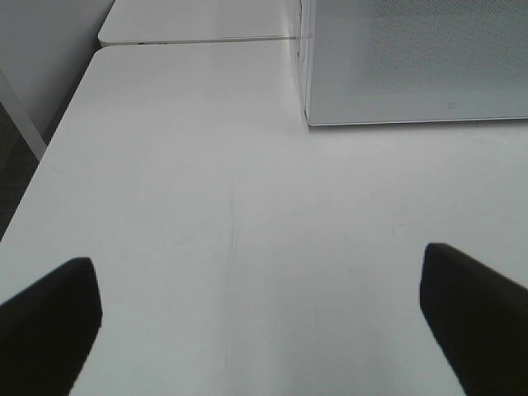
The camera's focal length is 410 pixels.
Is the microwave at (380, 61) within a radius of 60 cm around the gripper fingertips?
Yes.
